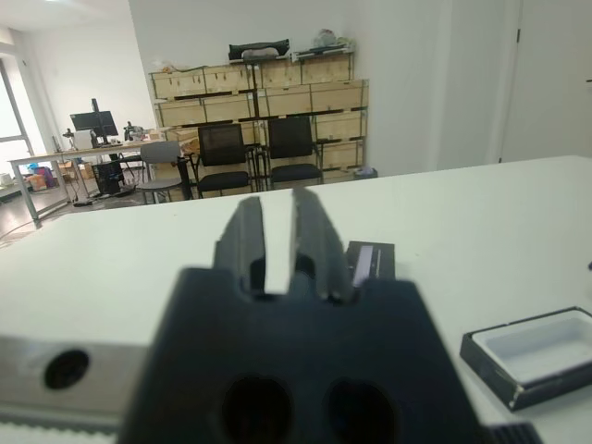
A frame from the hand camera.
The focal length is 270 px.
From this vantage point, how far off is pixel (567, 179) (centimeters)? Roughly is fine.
Its depth is about 59 cm.

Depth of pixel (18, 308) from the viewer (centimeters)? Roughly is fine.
Close to 29 cm.

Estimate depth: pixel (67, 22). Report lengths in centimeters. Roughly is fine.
The camera is 310 cm from pixel (67, 22).

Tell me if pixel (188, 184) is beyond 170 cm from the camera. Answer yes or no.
yes

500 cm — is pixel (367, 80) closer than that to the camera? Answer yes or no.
yes

